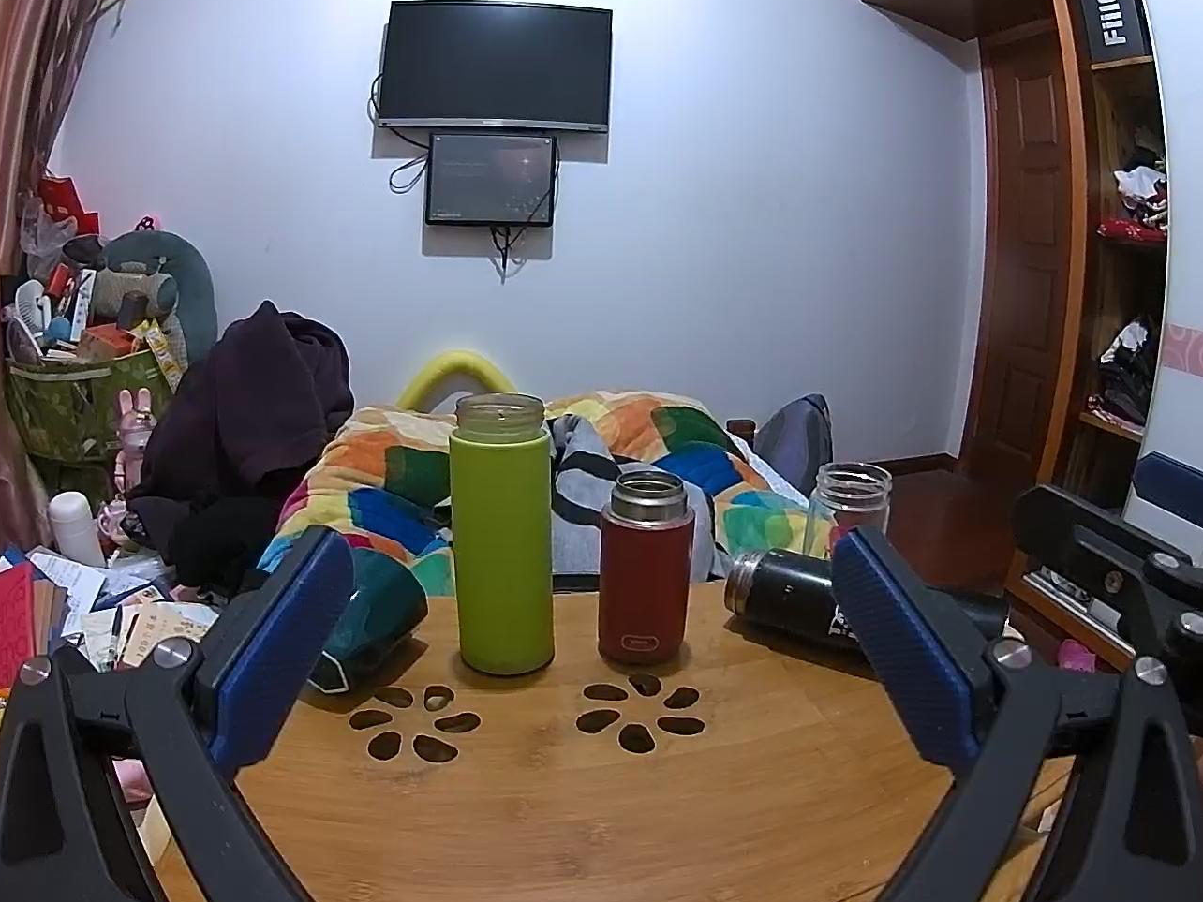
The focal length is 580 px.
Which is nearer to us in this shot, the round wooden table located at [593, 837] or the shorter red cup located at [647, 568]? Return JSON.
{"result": "round wooden table"}
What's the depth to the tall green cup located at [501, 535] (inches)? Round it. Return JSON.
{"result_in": 13}
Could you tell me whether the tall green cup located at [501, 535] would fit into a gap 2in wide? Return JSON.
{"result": false}
